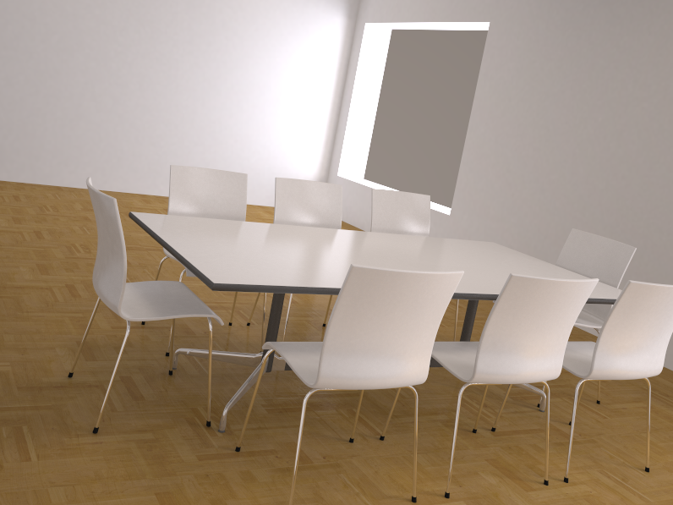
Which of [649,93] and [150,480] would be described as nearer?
[150,480]

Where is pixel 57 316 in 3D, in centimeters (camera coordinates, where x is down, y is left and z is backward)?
(36, 155, -414)

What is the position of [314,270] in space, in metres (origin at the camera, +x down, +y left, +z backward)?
(0.07, 0.09, -3.19)

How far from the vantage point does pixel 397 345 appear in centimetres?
270

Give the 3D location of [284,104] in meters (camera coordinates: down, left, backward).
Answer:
(-1.83, 0.64, -9.17)

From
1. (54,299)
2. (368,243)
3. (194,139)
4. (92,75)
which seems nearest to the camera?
(368,243)

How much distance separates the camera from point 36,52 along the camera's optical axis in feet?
25.0

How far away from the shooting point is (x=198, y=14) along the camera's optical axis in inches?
329

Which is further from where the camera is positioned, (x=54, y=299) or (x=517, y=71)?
(x=517, y=71)

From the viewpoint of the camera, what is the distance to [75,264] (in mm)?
5230

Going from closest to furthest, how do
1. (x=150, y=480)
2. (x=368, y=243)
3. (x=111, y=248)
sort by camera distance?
(x=150, y=480) → (x=111, y=248) → (x=368, y=243)

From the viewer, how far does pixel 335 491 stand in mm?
2888

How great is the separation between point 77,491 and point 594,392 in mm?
3199

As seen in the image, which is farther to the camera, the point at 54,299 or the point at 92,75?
the point at 92,75

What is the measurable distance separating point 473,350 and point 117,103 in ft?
19.9

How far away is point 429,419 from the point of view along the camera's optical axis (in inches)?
147

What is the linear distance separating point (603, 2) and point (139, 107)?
16.2 feet

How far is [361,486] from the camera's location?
2966 mm

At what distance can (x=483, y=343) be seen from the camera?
295cm

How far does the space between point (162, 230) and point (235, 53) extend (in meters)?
5.76

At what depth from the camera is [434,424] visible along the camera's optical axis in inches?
145

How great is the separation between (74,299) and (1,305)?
45 centimetres

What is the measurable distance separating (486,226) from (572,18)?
2.00 meters
